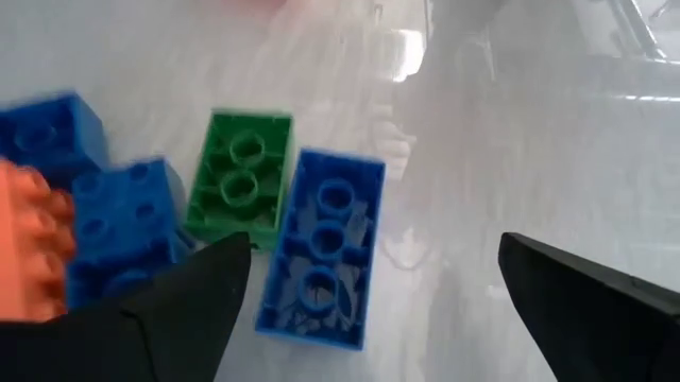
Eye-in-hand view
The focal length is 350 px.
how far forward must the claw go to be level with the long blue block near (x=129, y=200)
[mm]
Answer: 13 mm
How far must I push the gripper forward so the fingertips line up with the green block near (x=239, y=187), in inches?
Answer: 0.8 in
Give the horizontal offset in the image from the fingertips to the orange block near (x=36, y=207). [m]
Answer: left by 0.107 m
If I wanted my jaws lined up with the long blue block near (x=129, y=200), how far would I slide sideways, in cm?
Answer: left by 8.3 cm
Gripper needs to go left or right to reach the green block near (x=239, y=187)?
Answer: left
